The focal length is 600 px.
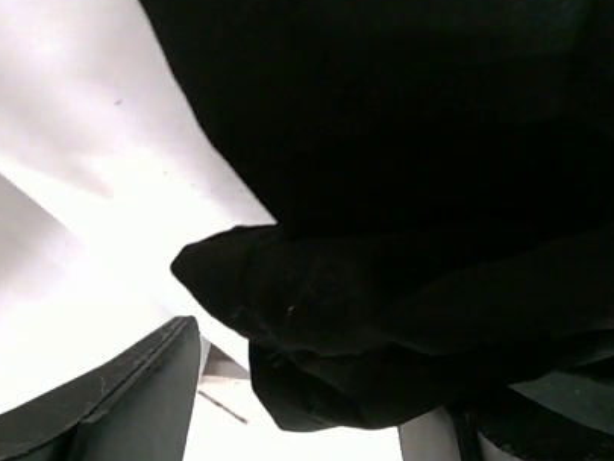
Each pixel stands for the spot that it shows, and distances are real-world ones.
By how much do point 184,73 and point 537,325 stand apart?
66 millimetres

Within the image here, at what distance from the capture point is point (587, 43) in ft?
0.242

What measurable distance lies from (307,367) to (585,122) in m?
0.063

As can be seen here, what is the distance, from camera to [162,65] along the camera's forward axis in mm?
97

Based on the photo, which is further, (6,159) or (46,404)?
(6,159)

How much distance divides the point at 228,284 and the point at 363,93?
0.045 m

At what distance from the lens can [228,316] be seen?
11.4 centimetres

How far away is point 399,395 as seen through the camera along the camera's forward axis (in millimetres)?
99

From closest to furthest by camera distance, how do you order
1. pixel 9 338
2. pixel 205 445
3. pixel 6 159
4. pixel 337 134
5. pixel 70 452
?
pixel 70 452 < pixel 337 134 < pixel 6 159 < pixel 9 338 < pixel 205 445

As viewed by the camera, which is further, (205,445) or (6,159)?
(205,445)

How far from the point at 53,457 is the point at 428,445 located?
0.058 meters

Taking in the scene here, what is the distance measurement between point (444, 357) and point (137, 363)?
5.6 centimetres

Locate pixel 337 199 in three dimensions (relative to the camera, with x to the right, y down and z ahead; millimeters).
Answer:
(5, -5, 103)

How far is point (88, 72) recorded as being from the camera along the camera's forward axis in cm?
10.2

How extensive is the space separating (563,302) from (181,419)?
3.43 inches

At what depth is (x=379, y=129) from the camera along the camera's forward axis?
9.1 cm

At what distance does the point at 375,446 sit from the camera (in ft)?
1.548

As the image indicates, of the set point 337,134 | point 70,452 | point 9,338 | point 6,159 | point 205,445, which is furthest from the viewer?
point 205,445

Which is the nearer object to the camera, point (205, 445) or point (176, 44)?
point (176, 44)

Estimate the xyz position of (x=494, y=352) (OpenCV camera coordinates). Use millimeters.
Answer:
(29, 19, 91)

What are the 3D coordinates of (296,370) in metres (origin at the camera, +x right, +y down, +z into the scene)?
(-0.002, 0.028, 0.117)

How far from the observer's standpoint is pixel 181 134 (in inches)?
4.46

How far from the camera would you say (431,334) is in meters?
0.091
